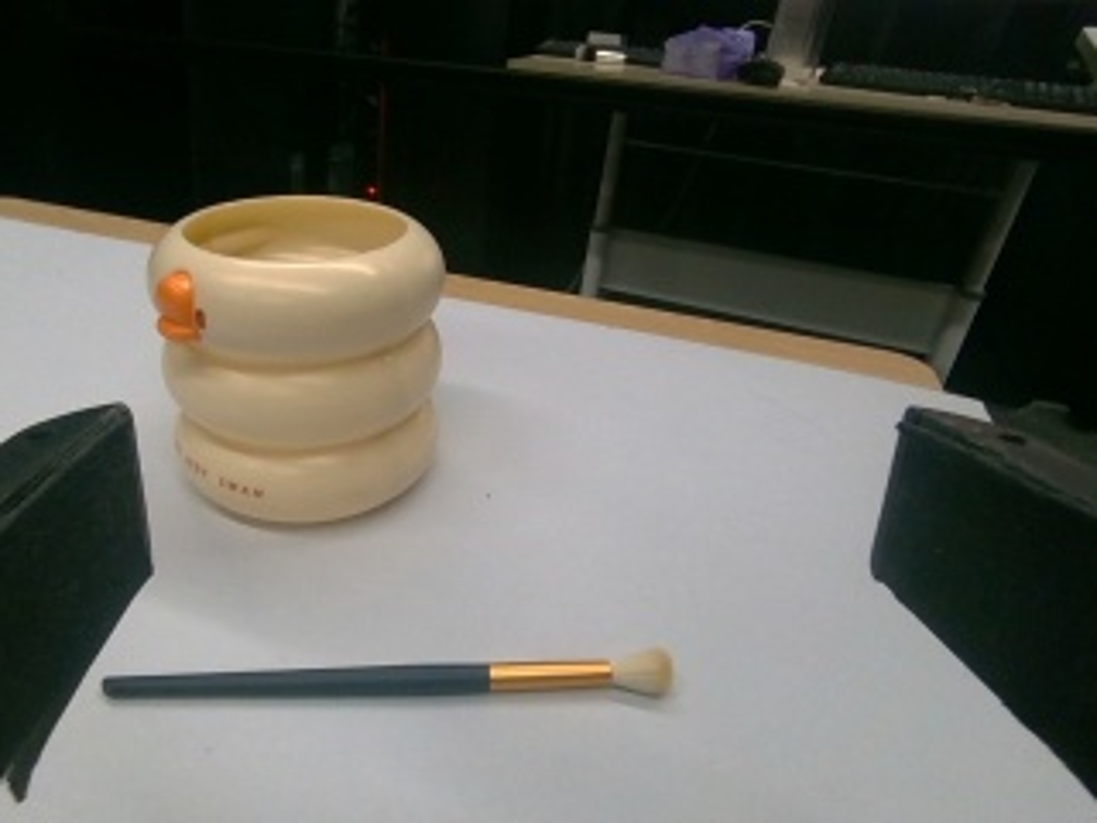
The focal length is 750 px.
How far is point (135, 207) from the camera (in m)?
1.573
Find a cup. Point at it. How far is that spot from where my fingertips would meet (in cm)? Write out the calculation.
Where the fingertips would meet: at (506, 468), depth ≈ 11.2 cm
Cup: at (299, 361), depth ≈ 23.4 cm
Ahead = object depth - fingertip depth = 23.4 - 11.2 = 12.2 cm
Right of the fingertips ≈ -5.5 cm
Down from the fingertips ≈ -2.4 cm
Total distance = √(ahead² + right² + down²) = √(12.2² + (-5.5)² + (-2.4)²) = 13.6 cm
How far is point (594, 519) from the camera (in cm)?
28.5
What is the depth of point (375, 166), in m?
2.075
